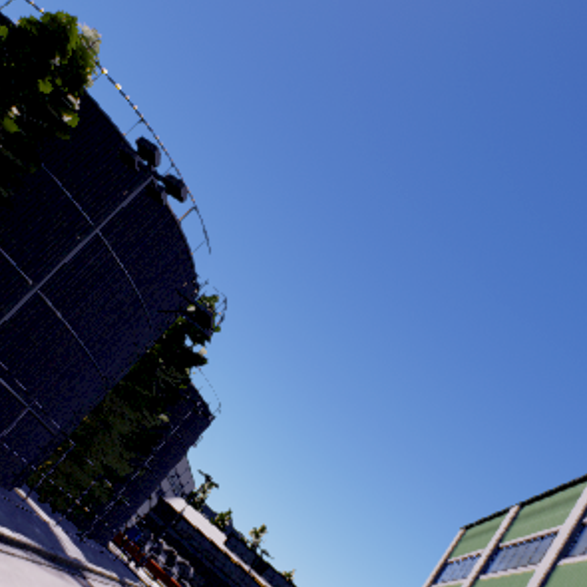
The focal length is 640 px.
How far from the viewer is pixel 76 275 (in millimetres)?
22535

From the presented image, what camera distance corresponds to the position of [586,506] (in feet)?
79.3

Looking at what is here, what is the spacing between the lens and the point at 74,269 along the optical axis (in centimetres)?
2244

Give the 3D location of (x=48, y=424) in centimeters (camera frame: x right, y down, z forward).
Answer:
(-1004, 540, 2434)

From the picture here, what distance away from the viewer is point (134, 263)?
24.5 meters

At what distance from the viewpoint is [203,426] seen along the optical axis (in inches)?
1867

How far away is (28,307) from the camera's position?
70.2ft

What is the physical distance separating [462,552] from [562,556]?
46.0 ft

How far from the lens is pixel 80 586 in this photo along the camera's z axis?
60.0 feet

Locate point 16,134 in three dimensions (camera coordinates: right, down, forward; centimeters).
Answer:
(-842, -471, 1858)

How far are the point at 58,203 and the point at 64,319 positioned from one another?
419cm

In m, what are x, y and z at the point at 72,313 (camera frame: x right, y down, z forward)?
(-8.36, 0.82, 22.82)

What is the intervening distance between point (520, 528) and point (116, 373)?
64.3 ft

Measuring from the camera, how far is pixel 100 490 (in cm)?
3510

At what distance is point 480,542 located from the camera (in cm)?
3435
